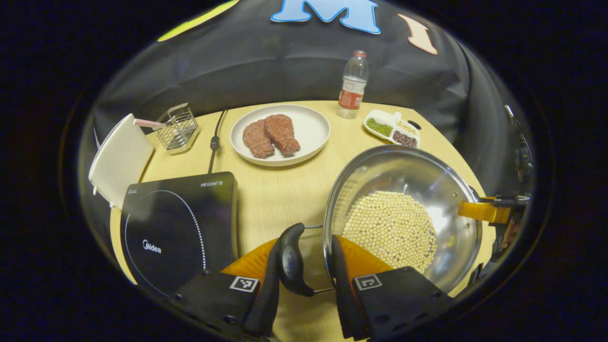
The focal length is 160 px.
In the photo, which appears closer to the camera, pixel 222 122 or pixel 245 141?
pixel 245 141

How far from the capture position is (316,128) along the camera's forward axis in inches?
12.77

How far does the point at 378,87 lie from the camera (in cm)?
40.8

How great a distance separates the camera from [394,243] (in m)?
0.17

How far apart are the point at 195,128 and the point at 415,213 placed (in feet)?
1.74

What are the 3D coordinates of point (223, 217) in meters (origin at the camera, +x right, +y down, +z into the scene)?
(-0.089, 0.056, 0.148)

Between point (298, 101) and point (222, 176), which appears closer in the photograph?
point (222, 176)

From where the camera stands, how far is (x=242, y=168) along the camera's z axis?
0.26m

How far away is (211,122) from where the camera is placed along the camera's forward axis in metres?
0.36

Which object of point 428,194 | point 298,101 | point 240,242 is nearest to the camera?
point 240,242

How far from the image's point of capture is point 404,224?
185 millimetres

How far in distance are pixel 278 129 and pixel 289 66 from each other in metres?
0.25

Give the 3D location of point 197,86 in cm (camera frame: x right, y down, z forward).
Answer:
(-32.1, -30.1, 30.0)

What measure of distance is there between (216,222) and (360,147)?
0.984ft

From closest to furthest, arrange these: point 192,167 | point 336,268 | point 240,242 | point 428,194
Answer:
point 336,268
point 240,242
point 428,194
point 192,167

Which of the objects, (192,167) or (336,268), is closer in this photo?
(336,268)

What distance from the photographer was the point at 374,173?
20.6 centimetres

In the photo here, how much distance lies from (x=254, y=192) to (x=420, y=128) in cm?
53.2

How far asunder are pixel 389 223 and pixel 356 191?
0.258ft

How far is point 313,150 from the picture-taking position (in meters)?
0.25

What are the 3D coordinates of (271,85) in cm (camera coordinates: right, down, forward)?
(-9.5, -30.0, 37.6)

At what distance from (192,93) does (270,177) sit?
42.2cm

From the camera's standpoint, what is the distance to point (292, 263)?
9.8cm
